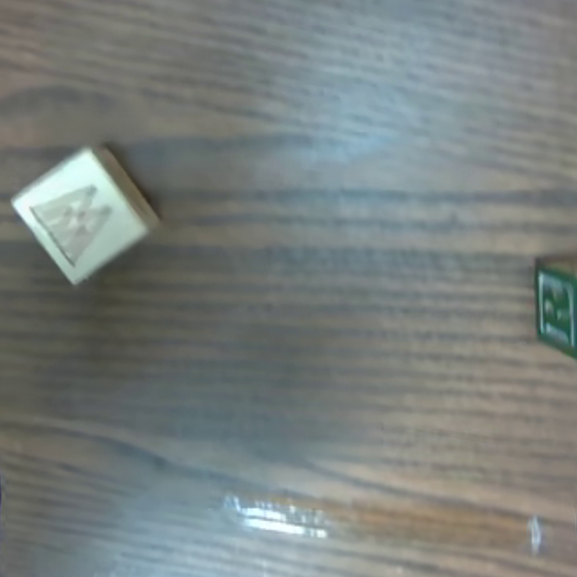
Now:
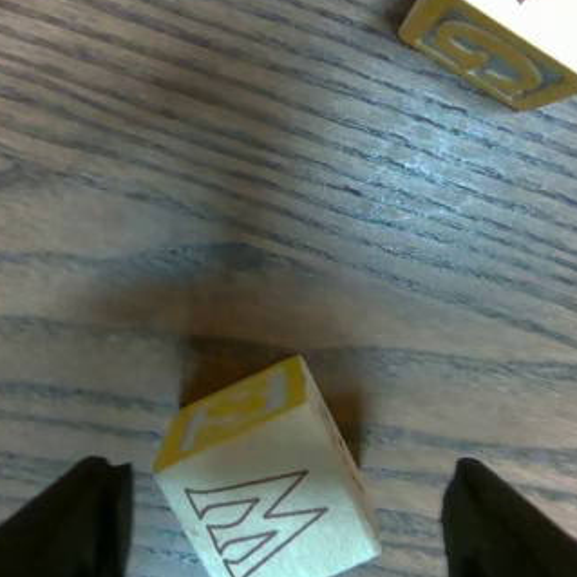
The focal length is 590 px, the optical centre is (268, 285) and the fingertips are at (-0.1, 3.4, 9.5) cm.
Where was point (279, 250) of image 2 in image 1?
[88, 87]
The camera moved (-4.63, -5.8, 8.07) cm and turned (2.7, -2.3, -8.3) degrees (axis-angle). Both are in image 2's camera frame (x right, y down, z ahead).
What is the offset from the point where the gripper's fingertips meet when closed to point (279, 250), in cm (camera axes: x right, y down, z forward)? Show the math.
Same point in image 1: (88, 87)
Lens distortion: small
With the camera's turn undone = (88, 87) rotated by (-2.7, 2.3, 8.3) degrees = (144, 98)
Shift in y = 98 - 250 = -152 px
Pixels from centre = 98 - 285 = -187 px
Depth = (focal length × move down - pixels from centre × move ahead) / shift = (590 × (-5.8) - (-187) × 8.07) / (-152) = (-3422 - (-1509.09)) / (-152) = -1912.91 / (-152) = 12.6 cm
Right of the camera = (x - centre x) × depth / focal length = (279 - 268) × 12.6 / 590 = 0.2 cm
Down from the camera = (y - centre y) × depth / focal length = (250 - 285) × 12.6 / 590 = -0.7 cm
Offset = (right, down, depth) - fingertips = (0.2, -0.7, 12.6) - (-0.1, 3.4, 9.5) = (0.3, -4.1, 3.1) cm
Would closing now pinch that exact spot? no
